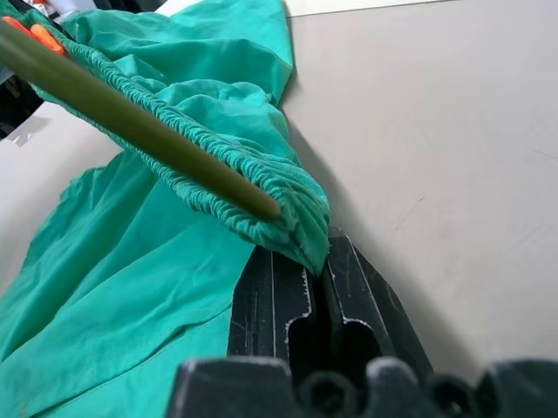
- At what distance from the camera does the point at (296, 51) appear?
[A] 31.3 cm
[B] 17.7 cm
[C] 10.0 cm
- A
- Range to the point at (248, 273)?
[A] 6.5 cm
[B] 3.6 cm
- A
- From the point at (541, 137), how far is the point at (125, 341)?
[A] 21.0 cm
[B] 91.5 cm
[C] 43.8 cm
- A
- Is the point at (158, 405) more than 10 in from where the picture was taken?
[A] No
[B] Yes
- A
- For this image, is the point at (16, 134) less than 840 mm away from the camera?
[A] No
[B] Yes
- B
